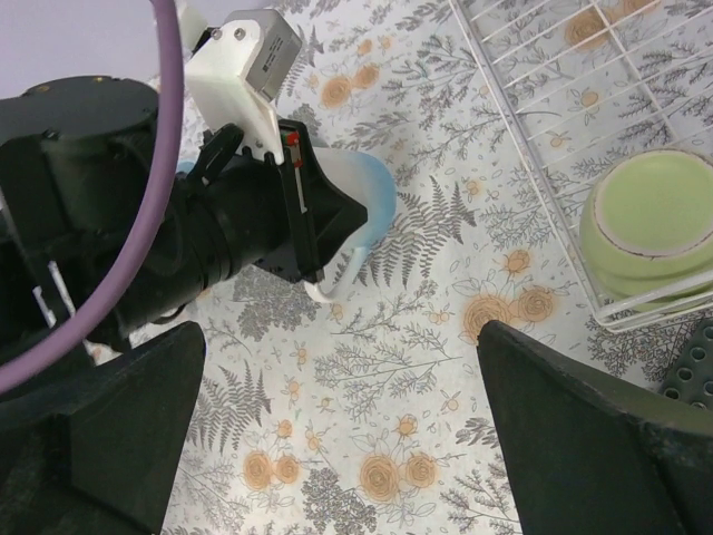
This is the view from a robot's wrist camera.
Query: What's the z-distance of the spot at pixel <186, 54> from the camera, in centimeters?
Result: 26.2 cm
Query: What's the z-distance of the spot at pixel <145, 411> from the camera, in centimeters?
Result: 10.5 cm
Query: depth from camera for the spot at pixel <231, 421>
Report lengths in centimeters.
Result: 53.7 cm
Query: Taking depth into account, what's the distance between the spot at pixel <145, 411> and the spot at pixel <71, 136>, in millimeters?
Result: 121 mm
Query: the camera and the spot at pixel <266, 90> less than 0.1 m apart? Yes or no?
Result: no
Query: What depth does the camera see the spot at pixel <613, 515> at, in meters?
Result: 0.076 m
